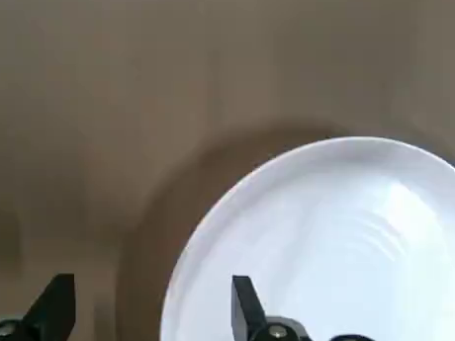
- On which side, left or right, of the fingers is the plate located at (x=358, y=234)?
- Right!
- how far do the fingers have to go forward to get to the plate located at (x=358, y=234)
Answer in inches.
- 1.6 inches or so.
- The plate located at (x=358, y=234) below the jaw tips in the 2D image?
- No.
